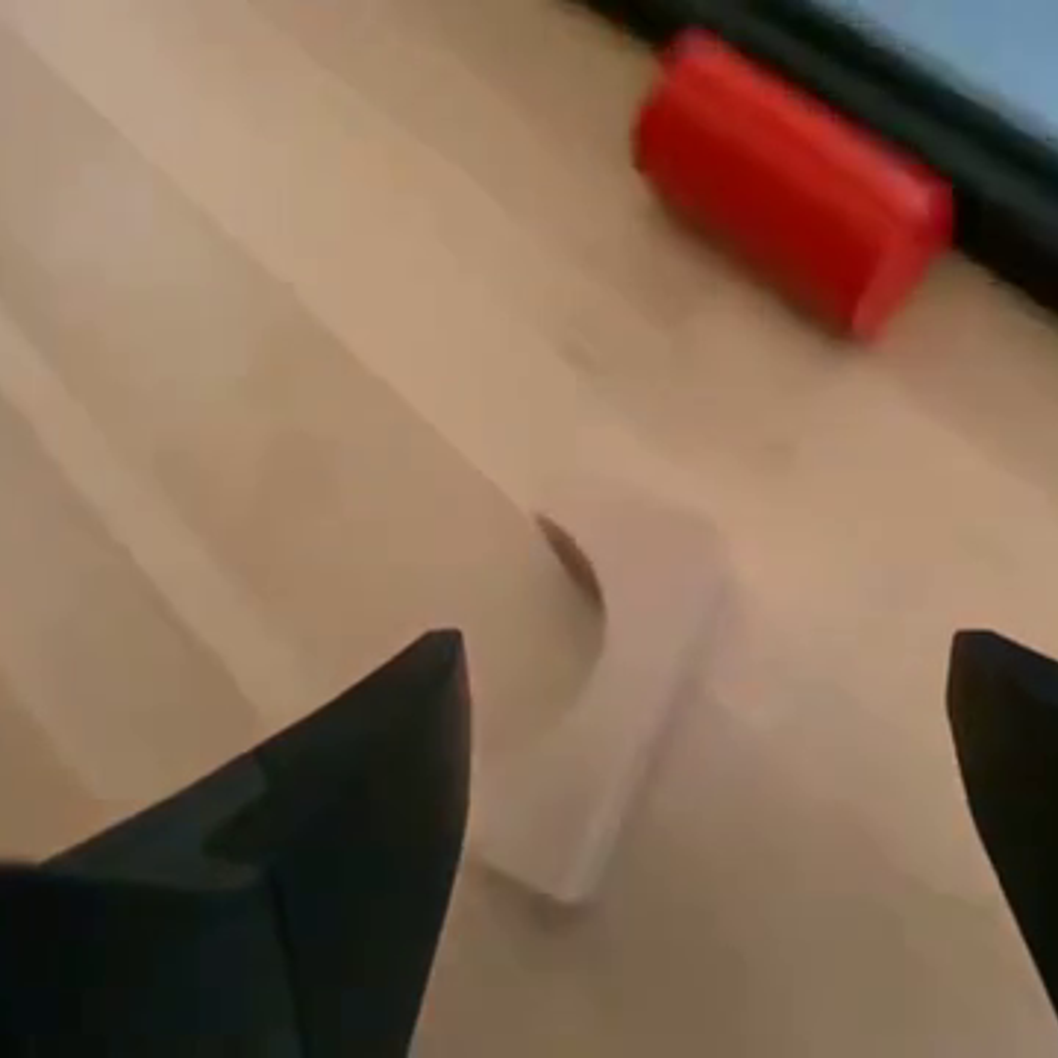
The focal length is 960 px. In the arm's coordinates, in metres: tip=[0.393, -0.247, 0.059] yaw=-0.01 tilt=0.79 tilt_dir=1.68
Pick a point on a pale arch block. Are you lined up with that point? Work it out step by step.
Pale arch block: pixel (621, 692)
Where the gripper would land if lowered vertically: (725, 779)
Error right in the picture ≈ -0.018 m
Error up in the picture ≈ 0.015 m
Picture right, in the arm's axes = (cos(yaw), sin(yaw)) = (cos(-0.01), sin(-0.01)) = (1.000, -0.010)
Picture up, in the arm's axes = (-sin(yaw), cos(yaw)) = (0.010, 1.000)
Move = error right * picture right + error up * picture up = -0.018 * (1.000, -0.010) + 0.015 * (0.010, 1.000) = (-0.018, 0.015) m
New position = tip + move = (0.393, -0.247) + (-0.018, 0.015) = (0.375, -0.232) m
Length of the move = sqrt((-0.018)^2 + 0.015^2) = 0.023 m
Lined up (within 0.02 m)? 0.023 >= 0.02, so no
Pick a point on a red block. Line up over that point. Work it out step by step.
Red block: pixel (792, 177)
Where the gripper would land if lowered vertically: (725, 779)
Error right in the picture ≈ 0.018 m
Error up in the picture ≈ 0.103 m
Picture right, in the arm's axes = (cos(yaw), sin(yaw)) = (cos(-0.01), sin(-0.01)) = (1.000, -0.010)
Picture up, in the arm's axes = (-sin(yaw), cos(yaw)) = (0.010, 1.000)
Move = error right * picture right + error up * picture up = 0.018 * (1.000, -0.010) + 0.103 * (0.010, 1.000) = (0.019, 0.103) m
New position = tip + move = (0.393, -0.247) + (0.019, 0.103) = (0.412, -0.144) m
Length of the move = sqrt(0.019^2 + 0.103^2) = 0.105 m
Already lined up (within 0.02 m)? 0.105 >= 0.02, so no
